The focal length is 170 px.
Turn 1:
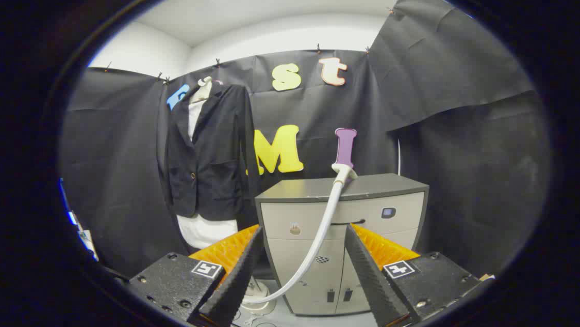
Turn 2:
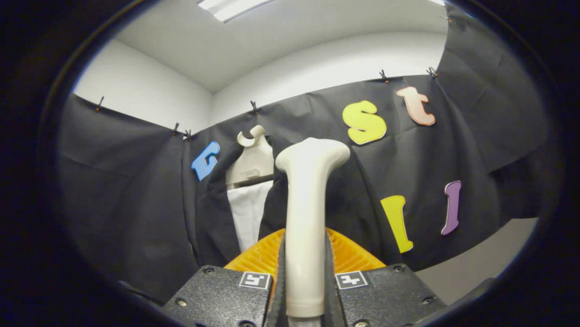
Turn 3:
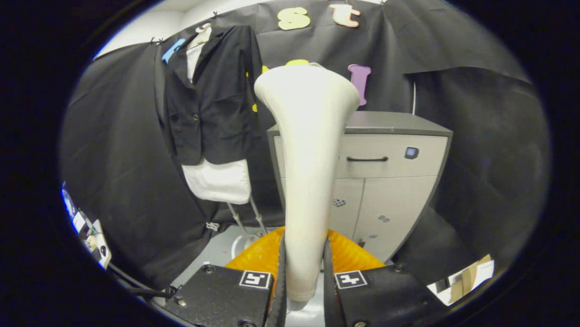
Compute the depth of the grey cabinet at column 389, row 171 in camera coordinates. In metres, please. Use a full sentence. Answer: The z-distance from the camera to the grey cabinet at column 389, row 171 is 0.294 metres.
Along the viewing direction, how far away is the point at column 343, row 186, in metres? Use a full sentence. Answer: The distance from the camera to the point at column 343, row 186 comes out to 0.338 metres.
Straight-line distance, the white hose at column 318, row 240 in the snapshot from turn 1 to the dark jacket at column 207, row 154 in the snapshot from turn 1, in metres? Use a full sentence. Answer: The dark jacket at column 207, row 154 in the snapshot from turn 1 lies at a distance from the white hose at column 318, row 240 in the snapshot from turn 1 of about 0.508 metres.
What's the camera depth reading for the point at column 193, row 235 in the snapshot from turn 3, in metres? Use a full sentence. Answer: From where the picture was taken, the point at column 193, row 235 in the snapshot from turn 3 is about 0.841 metres away.
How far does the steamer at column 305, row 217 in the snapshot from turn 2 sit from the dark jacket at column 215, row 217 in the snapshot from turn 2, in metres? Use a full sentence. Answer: The segment joining the dark jacket at column 215, row 217 in the snapshot from turn 2 and the steamer at column 305, row 217 in the snapshot from turn 2 has a length of 0.232 metres.
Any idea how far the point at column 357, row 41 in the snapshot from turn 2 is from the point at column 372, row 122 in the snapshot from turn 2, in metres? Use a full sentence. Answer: The distance of the point at column 357, row 41 in the snapshot from turn 2 from the point at column 372, row 122 in the snapshot from turn 2 is about 1.176 metres.
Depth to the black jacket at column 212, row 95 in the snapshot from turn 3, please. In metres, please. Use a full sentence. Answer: The estimated depth of the black jacket at column 212, row 95 in the snapshot from turn 3 from the camera is 0.324 metres.
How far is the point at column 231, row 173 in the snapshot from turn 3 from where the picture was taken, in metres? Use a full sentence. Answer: The z-distance from the camera to the point at column 231, row 173 in the snapshot from turn 3 is 0.414 metres.
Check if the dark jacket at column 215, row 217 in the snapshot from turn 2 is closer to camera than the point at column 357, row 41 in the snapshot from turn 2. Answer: yep
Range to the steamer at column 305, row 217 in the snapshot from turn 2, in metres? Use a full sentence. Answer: The distance from the camera to the steamer at column 305, row 217 in the snapshot from turn 2 comes out to 0.115 metres.
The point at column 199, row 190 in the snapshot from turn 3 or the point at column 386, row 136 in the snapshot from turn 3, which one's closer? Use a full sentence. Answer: In the depth comparison of the point at column 386, row 136 in the snapshot from turn 3 and the point at column 199, row 190 in the snapshot from turn 3, the closer one is the point at column 386, row 136 in the snapshot from turn 3.
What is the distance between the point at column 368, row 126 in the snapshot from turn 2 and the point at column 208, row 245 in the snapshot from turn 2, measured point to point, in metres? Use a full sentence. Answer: The point at column 368, row 126 in the snapshot from turn 2 and the point at column 208, row 245 in the snapshot from turn 2 sit about 0.792 metres from each other.
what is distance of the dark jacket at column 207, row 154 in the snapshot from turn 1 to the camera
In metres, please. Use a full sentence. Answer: The dark jacket at column 207, row 154 in the snapshot from turn 1 appears at a camera distance of 0.579 metres.
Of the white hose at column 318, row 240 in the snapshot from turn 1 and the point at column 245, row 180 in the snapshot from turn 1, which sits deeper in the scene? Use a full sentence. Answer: From the camera's viewpoint, the farther of the white hose at column 318, row 240 in the snapshot from turn 1 and the point at column 245, row 180 in the snapshot from turn 1 is the point at column 245, row 180 in the snapshot from turn 1.
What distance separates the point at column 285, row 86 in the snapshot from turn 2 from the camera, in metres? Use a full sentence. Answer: The z-distance from the camera to the point at column 285, row 86 in the snapshot from turn 2 is 1.311 metres.
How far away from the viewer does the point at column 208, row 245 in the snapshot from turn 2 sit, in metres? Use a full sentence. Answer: The point at column 208, row 245 in the snapshot from turn 2 is at a depth of 0.264 metres.
